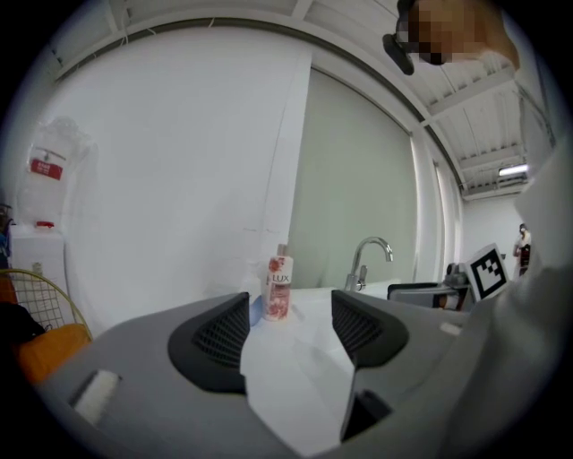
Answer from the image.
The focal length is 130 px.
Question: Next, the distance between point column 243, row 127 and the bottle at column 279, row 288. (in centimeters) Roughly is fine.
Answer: 55

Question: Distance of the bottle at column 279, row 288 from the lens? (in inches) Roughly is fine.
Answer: 13

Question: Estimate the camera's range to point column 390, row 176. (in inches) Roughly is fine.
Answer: 36

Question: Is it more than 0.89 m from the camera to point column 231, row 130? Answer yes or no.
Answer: no

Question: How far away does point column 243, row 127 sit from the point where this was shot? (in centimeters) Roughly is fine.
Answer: 42

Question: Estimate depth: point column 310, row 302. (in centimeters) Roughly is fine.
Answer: 43

